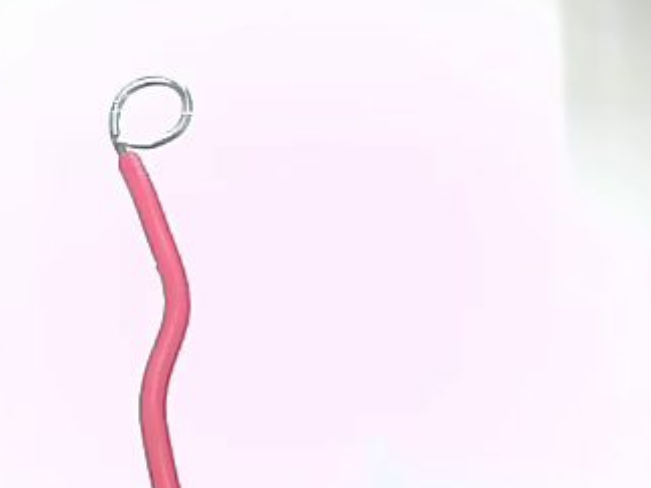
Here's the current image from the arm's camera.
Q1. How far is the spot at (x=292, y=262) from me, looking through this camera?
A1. roughly 0.302 m

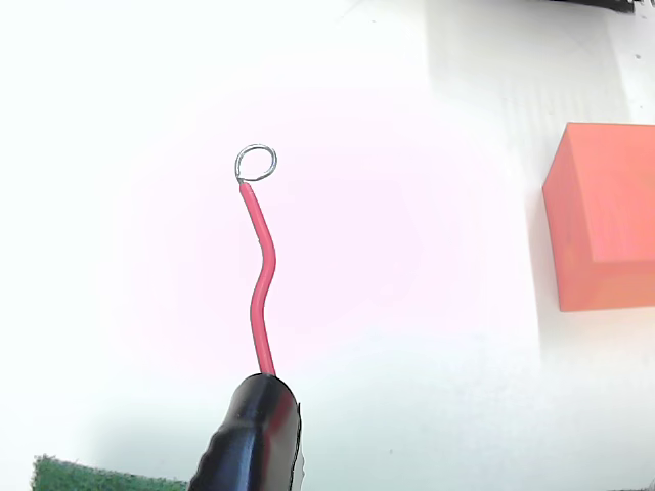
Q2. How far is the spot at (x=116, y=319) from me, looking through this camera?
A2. roughly 0.250 m

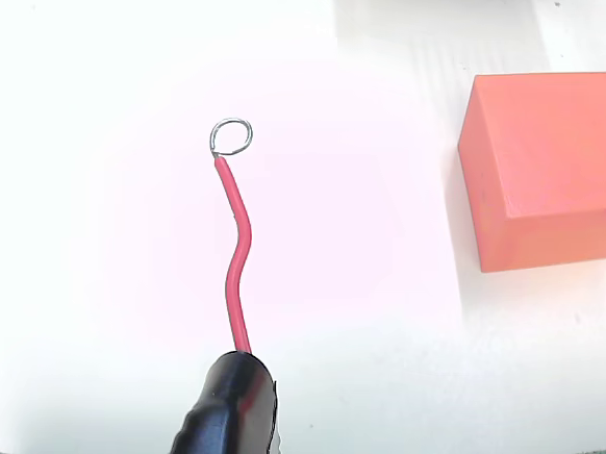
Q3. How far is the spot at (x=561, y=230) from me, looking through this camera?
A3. roughly 0.217 m

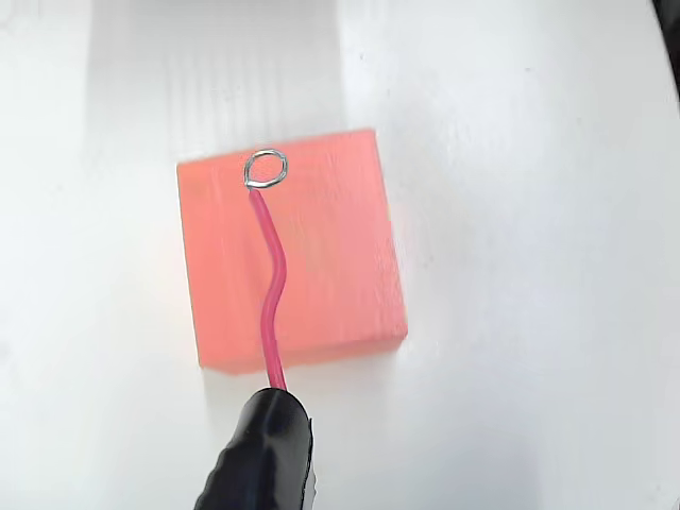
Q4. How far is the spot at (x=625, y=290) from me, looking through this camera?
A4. roughly 0.214 m

